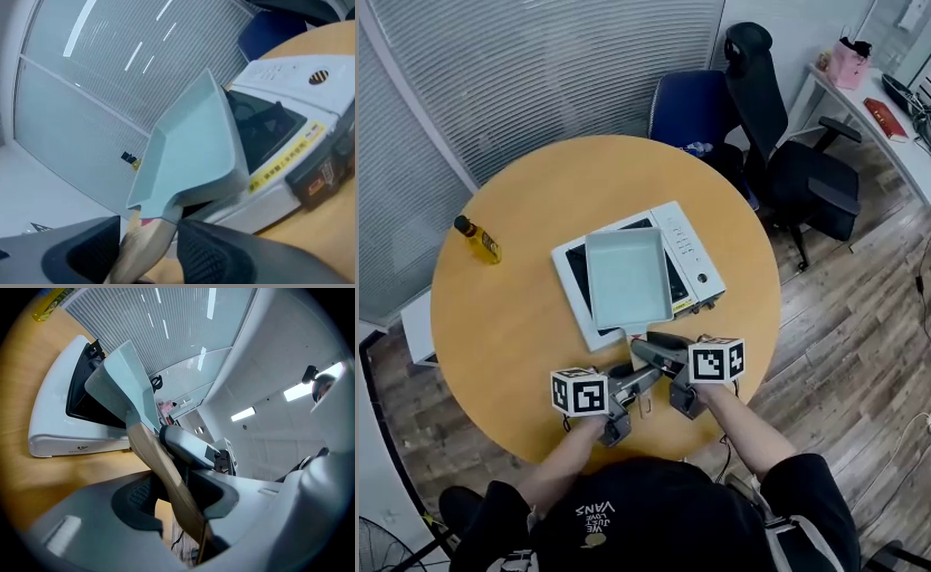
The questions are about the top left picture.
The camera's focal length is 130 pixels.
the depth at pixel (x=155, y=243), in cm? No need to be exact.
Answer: Around 8 cm
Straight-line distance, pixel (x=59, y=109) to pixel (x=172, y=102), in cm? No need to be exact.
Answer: Around 93 cm
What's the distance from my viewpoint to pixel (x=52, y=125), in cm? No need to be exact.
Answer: Around 89 cm
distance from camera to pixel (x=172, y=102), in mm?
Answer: Around 864 mm
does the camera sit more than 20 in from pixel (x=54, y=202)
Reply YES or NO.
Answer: YES
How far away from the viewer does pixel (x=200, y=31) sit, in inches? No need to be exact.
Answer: Around 28 in
